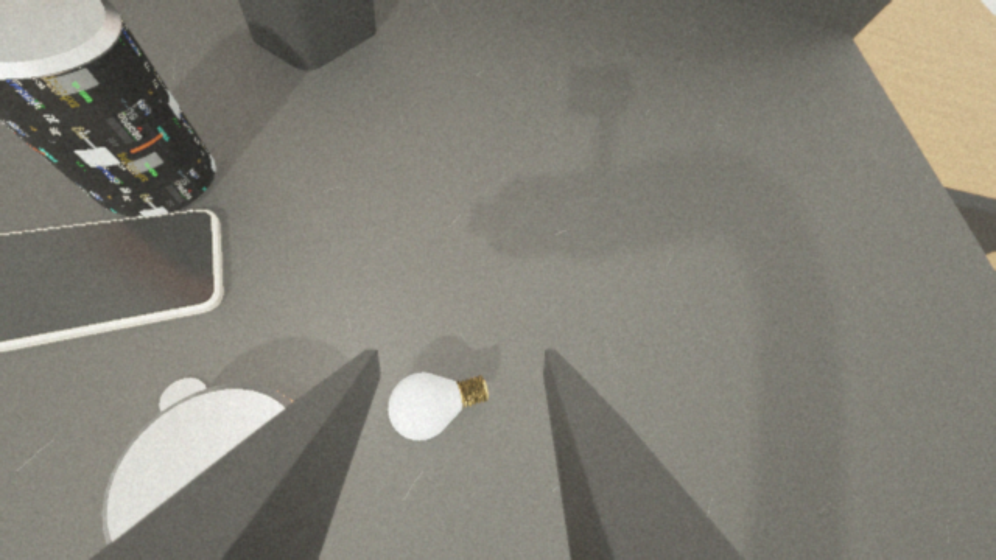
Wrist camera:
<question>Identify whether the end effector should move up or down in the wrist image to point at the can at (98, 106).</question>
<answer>Up.</answer>
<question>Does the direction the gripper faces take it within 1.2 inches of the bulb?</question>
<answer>No.</answer>
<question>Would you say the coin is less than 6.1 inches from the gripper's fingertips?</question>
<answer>No.</answer>
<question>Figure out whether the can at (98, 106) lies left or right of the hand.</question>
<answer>Left.</answer>
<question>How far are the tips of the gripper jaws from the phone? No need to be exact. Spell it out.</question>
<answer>Ten inches.</answer>
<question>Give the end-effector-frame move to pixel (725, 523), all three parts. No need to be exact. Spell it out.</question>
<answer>Six inches to the right, seven inches down, two inches forward.</answer>
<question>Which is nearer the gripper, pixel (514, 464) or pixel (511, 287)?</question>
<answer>Pixel (514, 464).</answer>
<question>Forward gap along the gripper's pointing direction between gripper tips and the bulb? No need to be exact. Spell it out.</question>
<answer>Two inches.</answer>
